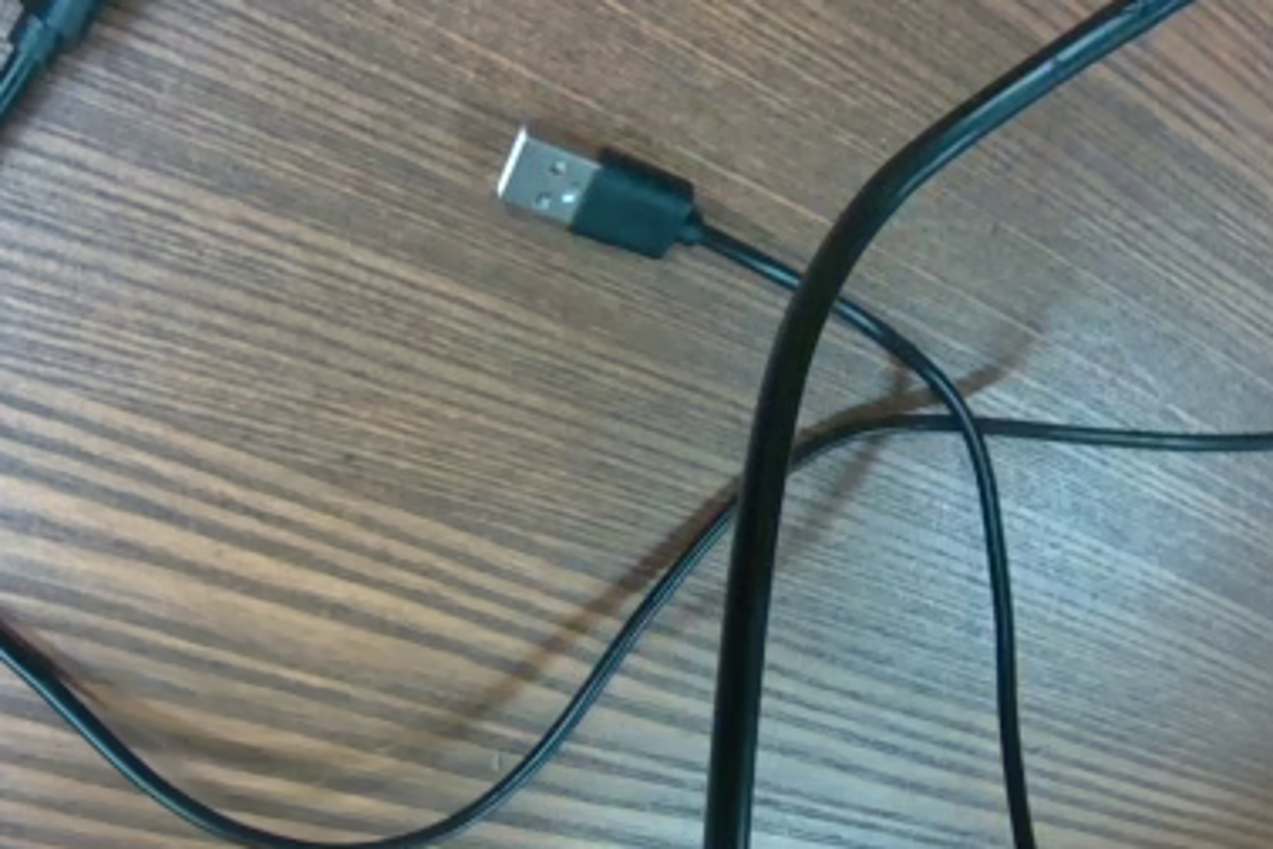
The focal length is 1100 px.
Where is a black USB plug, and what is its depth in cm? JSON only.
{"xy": [604, 193], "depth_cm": 17.3}
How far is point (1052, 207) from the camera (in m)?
0.21
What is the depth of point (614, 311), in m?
0.19
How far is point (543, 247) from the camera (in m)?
0.18
